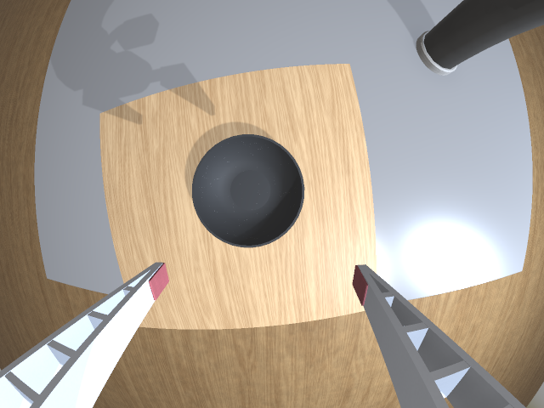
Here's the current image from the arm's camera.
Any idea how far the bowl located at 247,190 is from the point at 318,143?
~12.4 cm
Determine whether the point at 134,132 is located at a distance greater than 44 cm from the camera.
No
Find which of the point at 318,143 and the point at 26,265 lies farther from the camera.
The point at 26,265
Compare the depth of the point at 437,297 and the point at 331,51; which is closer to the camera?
The point at 331,51
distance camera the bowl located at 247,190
~34.3 cm
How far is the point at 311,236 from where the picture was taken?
~35.2 cm
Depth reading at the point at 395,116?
~33.3 cm
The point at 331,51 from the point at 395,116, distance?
~14.7 cm
